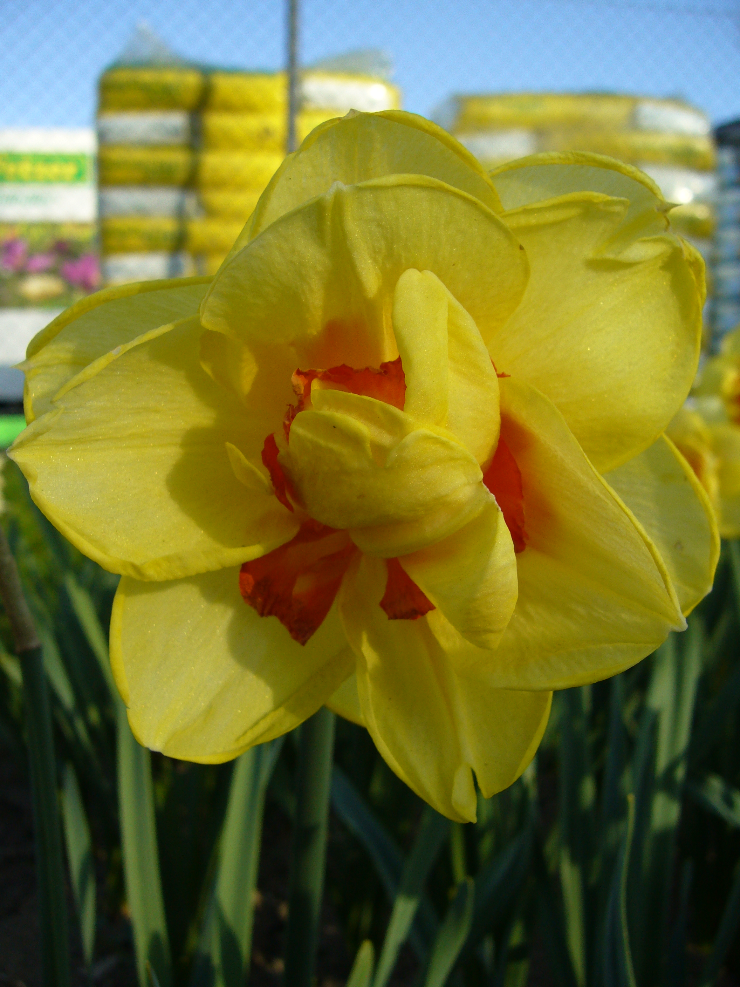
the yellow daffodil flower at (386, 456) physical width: 9.4 cm.
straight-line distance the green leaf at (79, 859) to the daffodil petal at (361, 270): 13.7 cm.
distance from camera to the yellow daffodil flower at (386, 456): 14.7 cm.
